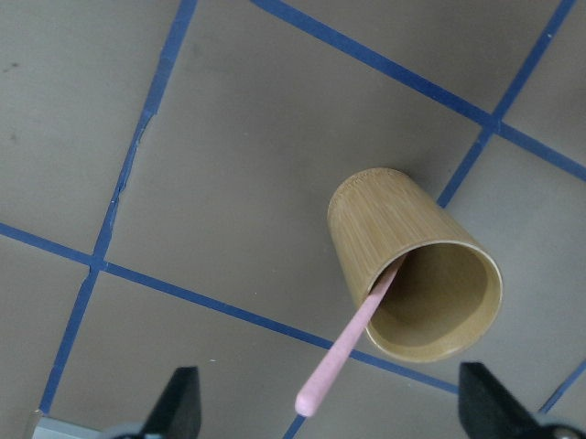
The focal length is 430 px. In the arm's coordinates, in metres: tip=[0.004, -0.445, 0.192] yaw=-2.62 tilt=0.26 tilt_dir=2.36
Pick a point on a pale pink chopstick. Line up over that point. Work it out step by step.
Pale pink chopstick: at (312, 393)
Spot straight below the gripper: (326, 372)
Error right in the picture ≈ -0.006 m
Error up in the picture ≈ 0.001 m
Picture right, in the arm's axes = (cos(yaw), sin(yaw)) = (cos(-2.62), sin(-2.62)) = (-0.867, -0.498)
Picture up, in the arm's axes = (-sin(yaw), cos(yaw)) = (0.498, -0.867)
Move = error right × picture right + error up × picture up = -0.006 × (-0.867, -0.498) + 0.001 × (0.498, -0.867) = (0.006, 0.002) m
Target = tip + move = (0.004, -0.445) + (0.006, 0.002) = (0.010, -0.443) m
Length of the move = √(0.006² + 0.002²) = 0.006 m
Lined up before the move (within 0.02 m)? 0.006 < 0.02, so yes
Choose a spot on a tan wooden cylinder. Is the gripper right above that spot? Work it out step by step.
Tan wooden cylinder: at (440, 305)
Spot straight below the gripper: (326, 372)
Error right in the picture ≈ 0.089 m
Error up in the picture ≈ -0.041 m (as if seen from straight overhead; perspective puts the point's pixel above the landing spot)
Picture right, in the arm's axes = (cos(yaw), sin(yaw)) = (cos(-2.62), sin(-2.62)) = (-0.867, -0.498)
Picture up, in the arm's axes = (-sin(yaw), cos(yaw)) = (0.498, -0.867)
Move = error right × picture right + error up × picture up = 0.089 × (-0.867, -0.498) + (-0.041) × (0.498, -0.867) = (-0.098, -0.009) m
Target = tip + move = (0.004, -0.445) + (-0.098, -0.009) = (-0.094, -0.454) m
Length of the move = √((-0.098)² + (-0.009)²) = 0.098 m
Lined up (within 0.02 m)? 0.098 ≥ 0.02, so no
